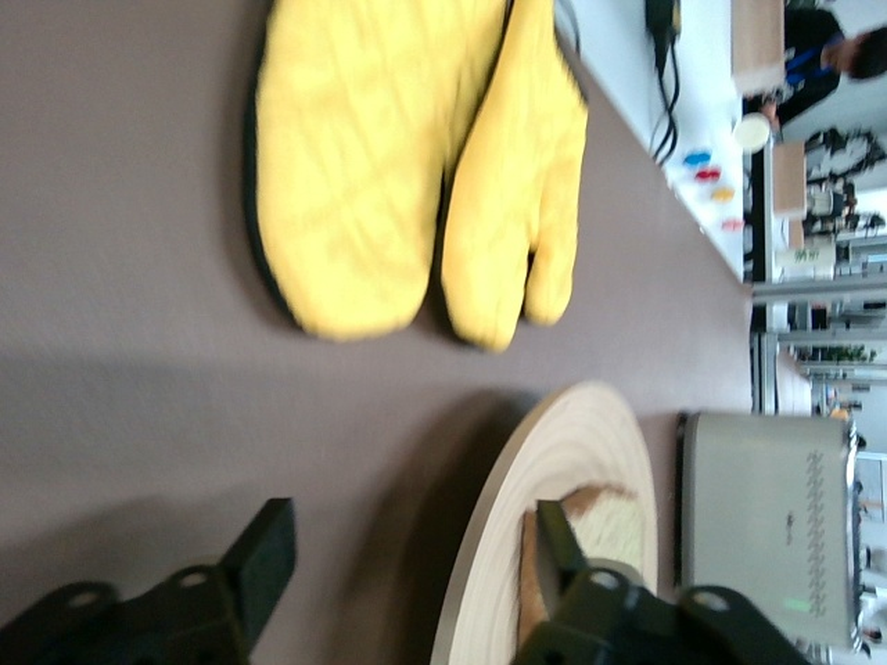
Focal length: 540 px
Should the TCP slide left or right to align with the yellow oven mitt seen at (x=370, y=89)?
left
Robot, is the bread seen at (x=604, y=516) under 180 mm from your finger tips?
nope
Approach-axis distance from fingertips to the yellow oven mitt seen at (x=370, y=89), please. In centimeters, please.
6.4 cm
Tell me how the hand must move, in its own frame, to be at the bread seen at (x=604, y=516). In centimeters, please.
11.4 cm right / 7.2 cm down / 18.6 cm forward
